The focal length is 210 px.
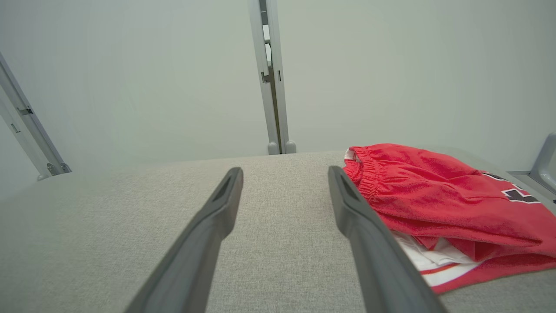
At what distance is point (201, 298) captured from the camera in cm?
6.2

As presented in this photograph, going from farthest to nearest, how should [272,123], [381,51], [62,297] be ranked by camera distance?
[272,123] > [381,51] > [62,297]

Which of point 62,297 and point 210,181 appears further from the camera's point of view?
point 210,181

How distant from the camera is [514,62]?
63.6cm

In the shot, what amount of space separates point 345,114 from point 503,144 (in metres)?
0.609

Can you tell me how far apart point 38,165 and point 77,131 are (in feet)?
0.672

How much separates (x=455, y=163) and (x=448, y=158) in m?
0.011

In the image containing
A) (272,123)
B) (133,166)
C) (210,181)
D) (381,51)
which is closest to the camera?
(210,181)

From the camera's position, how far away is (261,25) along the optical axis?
0.673 metres

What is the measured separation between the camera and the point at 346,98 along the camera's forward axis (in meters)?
0.738

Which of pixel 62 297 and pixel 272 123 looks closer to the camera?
pixel 62 297

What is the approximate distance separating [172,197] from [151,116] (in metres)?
0.607

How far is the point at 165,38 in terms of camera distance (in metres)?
0.703

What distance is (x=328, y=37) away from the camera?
0.660m

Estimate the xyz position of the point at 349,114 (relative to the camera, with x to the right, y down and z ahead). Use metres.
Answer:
(0.257, -0.145, 0.764)

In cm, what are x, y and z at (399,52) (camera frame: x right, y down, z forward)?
(38.3, -32.3, 66.1)

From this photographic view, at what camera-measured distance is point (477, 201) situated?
201 millimetres

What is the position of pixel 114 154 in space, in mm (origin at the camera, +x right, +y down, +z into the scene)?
(-704, -7, 916)

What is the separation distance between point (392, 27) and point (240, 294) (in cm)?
77.4

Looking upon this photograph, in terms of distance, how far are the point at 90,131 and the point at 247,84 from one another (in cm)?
69.7

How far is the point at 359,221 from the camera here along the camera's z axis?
0.076 m

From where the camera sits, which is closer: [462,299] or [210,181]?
[462,299]

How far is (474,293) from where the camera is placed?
0.599ft
